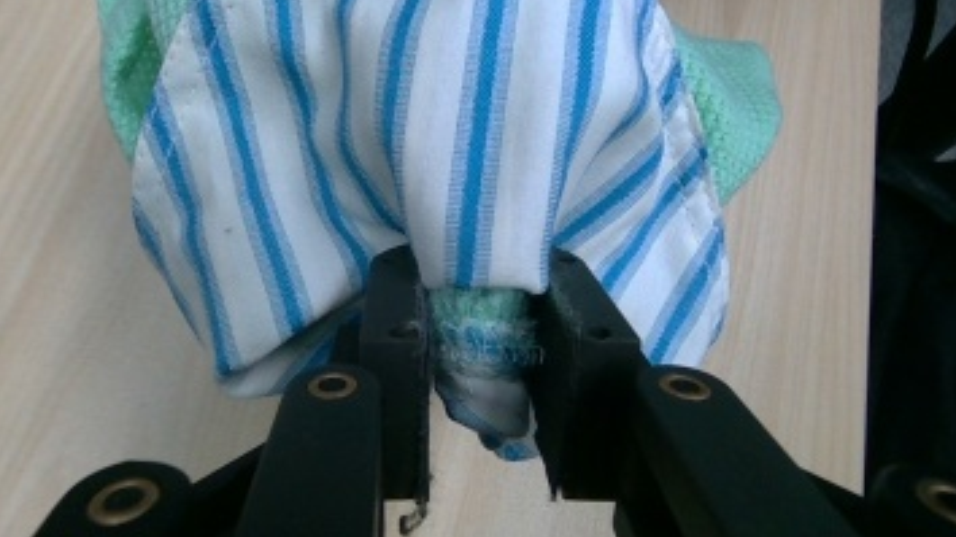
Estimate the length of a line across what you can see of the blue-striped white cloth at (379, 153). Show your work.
Physical span ≈ 9.4 cm
Opposite edges: (133, 170), (699, 131)
Span in pixels = √((699 − 133)² + (170 − 131)²) = 567 px
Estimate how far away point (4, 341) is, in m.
0.181
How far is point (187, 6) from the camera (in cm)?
9.3
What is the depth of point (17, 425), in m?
0.176
